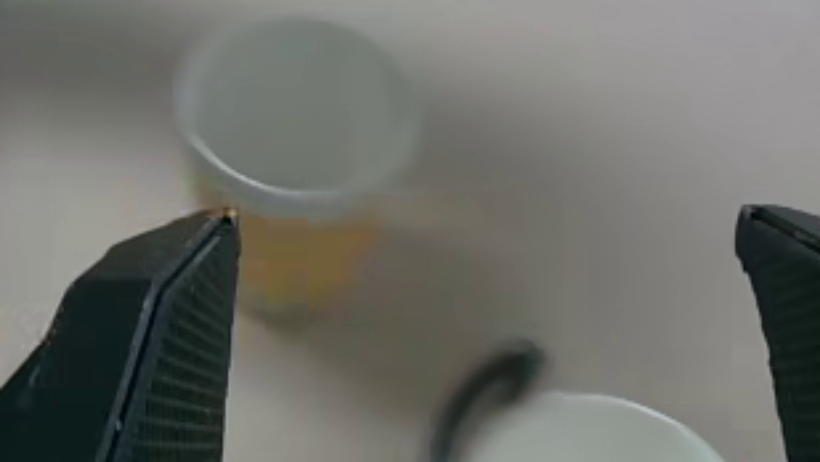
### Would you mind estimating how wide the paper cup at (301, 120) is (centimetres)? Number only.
7.0

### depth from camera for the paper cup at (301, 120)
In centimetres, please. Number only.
36.2

